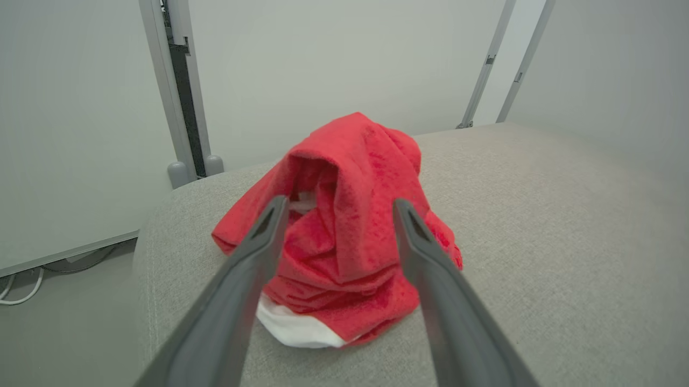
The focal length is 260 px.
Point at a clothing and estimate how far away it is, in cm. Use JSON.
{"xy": [350, 242], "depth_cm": 14.3}
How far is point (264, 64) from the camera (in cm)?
59.4
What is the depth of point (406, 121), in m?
0.967
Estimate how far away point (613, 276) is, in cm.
27.7
